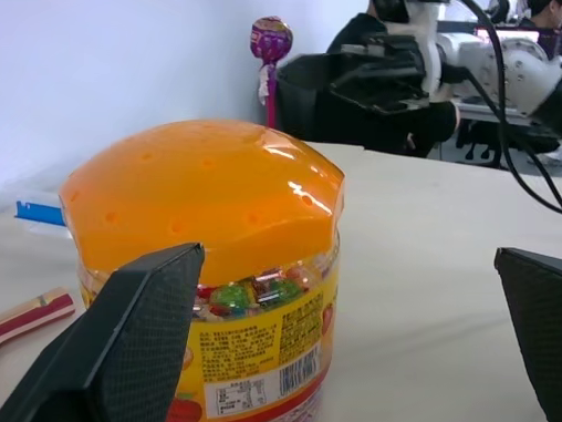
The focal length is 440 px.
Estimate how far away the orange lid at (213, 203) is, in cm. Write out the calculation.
Actual size ≈ 11.8 cm
Opposite edges: (63, 203), (342, 203)
Size in the image = 342 - 63 = 279 px
Depth = focal length × actual size / size in the image = 440 × 11.8 / 279 = 18.6 cm
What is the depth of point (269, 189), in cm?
17.9
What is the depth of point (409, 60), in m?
0.341
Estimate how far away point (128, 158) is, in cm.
19.0
